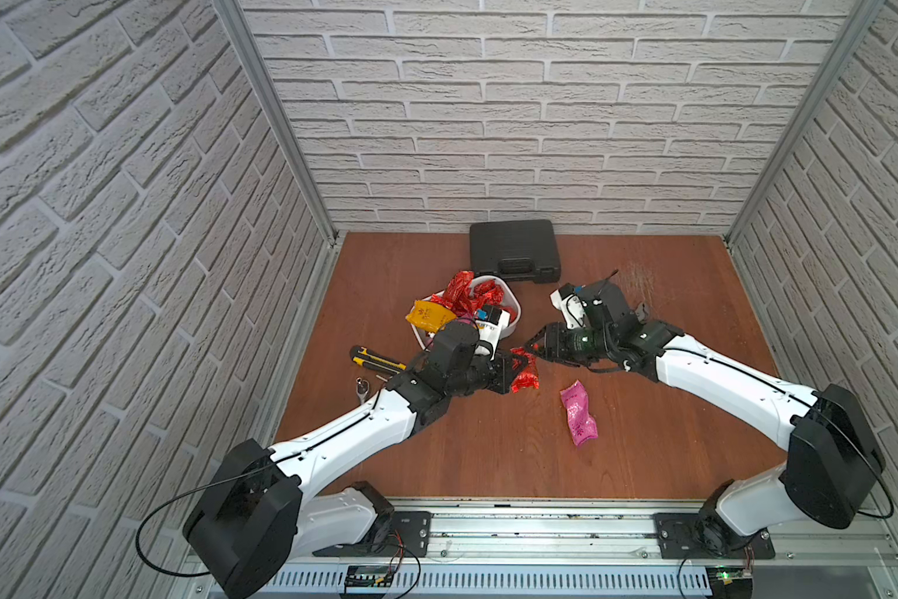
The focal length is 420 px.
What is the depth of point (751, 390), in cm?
49.5
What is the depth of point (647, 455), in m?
0.85
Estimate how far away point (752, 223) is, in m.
1.19
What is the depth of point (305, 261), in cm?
114.1
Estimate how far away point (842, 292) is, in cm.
85.7
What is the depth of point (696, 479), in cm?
82.6
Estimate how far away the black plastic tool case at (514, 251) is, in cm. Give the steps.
Actual span ≈ 24.0 cm
Edge pixels: (470, 251), (557, 251)
Span in the image = 557 - 470 = 87 px
Distance = focal length * actual span / span in the image = 420 * 24.0 / 87 = 115.9 cm
